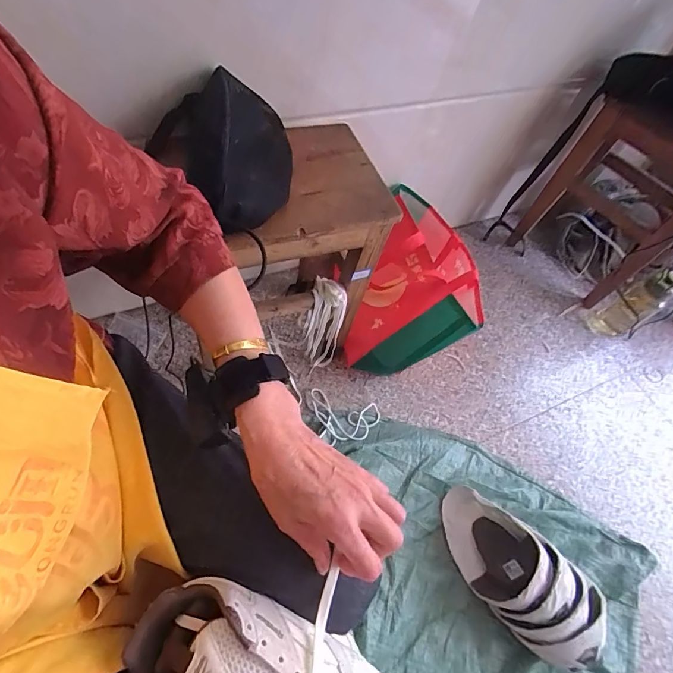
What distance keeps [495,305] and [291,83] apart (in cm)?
76.8

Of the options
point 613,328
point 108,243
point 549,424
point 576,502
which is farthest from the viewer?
point 613,328

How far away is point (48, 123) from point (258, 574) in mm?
338

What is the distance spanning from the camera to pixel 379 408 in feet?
2.952

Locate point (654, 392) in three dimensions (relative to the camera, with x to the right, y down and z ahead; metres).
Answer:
(0.759, 0.140, 1.021)

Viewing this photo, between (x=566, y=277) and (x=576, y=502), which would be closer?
(x=576, y=502)

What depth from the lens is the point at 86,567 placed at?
0.928 ft

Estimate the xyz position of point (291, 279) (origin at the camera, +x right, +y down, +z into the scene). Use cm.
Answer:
(-13.2, -15.3, 110.4)

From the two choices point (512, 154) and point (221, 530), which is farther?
point (512, 154)

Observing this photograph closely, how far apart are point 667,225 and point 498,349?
0.411 meters

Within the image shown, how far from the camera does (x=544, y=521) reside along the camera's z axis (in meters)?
0.790

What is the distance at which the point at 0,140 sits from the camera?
19.2cm

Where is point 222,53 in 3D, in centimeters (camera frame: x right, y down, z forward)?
(-16.0, -38.5, 55.8)

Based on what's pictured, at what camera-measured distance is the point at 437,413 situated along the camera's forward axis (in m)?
0.921

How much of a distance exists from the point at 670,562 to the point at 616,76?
0.997m

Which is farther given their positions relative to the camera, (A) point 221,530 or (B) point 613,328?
(B) point 613,328

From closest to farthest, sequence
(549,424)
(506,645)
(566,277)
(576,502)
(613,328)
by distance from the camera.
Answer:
(506,645), (576,502), (549,424), (613,328), (566,277)

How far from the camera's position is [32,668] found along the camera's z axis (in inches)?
10.16

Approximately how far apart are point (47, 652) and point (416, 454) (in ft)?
2.213

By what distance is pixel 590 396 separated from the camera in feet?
3.254

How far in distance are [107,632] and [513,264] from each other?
1.268 meters

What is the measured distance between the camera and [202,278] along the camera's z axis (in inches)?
12.13

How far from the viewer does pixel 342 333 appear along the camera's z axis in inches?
34.17
